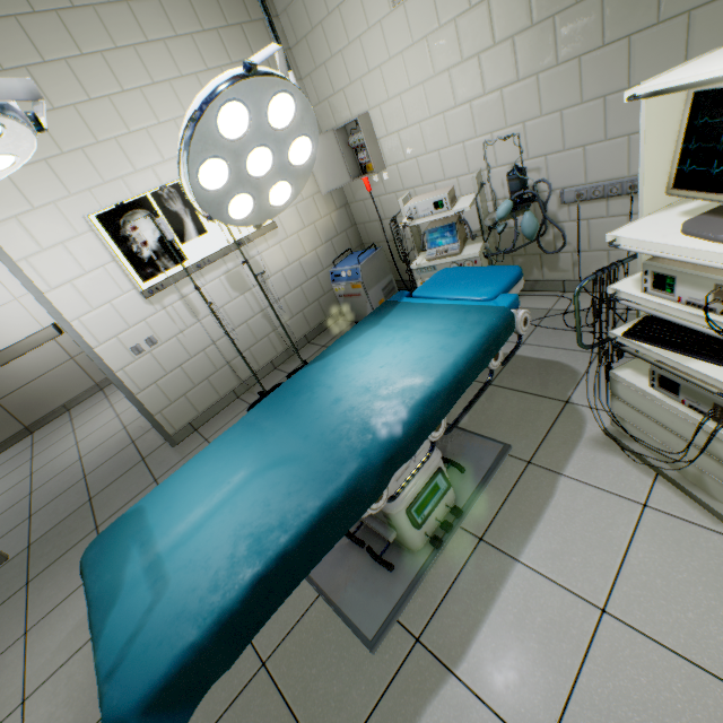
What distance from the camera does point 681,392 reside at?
4.41 feet

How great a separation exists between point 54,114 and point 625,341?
3759 millimetres

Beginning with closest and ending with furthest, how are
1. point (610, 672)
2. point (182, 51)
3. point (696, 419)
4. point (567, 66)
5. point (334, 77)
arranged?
1. point (610, 672)
2. point (696, 419)
3. point (567, 66)
4. point (182, 51)
5. point (334, 77)

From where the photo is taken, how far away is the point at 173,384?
131 inches

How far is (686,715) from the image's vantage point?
42.1 inches

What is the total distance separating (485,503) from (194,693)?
1.41 m

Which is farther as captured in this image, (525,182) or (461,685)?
(525,182)

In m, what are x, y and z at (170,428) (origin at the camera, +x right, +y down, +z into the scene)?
(-1.79, 0.63, 3.37)

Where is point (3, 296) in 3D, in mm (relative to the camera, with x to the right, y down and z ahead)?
(-4721, -858, 4773)

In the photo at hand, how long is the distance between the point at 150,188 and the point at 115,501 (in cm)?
262

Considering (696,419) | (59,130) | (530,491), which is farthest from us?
(59,130)

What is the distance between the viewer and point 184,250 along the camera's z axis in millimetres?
3115

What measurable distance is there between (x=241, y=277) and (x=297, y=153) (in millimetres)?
2195

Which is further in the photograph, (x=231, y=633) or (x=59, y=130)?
(x=59, y=130)

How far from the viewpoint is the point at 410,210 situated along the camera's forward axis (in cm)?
276

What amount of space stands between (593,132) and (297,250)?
8.94 ft

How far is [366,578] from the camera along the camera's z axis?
1.70m

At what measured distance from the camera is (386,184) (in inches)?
147

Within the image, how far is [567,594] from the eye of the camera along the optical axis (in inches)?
55.3

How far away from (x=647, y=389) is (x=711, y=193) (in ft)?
2.47

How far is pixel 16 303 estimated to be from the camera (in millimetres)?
4859

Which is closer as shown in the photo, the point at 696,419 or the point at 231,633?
the point at 231,633

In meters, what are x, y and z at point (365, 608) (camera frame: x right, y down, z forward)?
(0.02, 1.09, 1.60)
